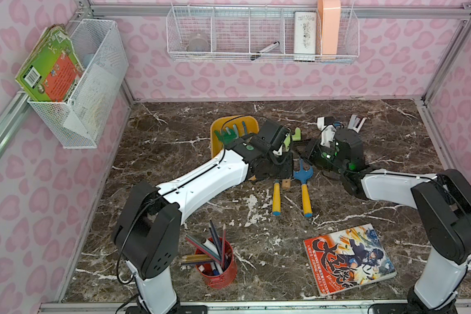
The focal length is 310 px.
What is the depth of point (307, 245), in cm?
85.5
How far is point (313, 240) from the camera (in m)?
0.865
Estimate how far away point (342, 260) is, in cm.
82.8
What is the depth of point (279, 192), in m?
0.965
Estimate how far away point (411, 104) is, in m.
1.228
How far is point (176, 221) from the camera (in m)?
0.462
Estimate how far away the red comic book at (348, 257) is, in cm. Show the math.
Real span ≈ 22.0 cm
Edge pixels: (310, 268), (386, 246)
Span in the image = √((386 − 310)² + (268 − 246)²) = 79 px
Distance = focal length × real span ÷ span in the image = 310 × 22.0 ÷ 79 = 86.3 cm
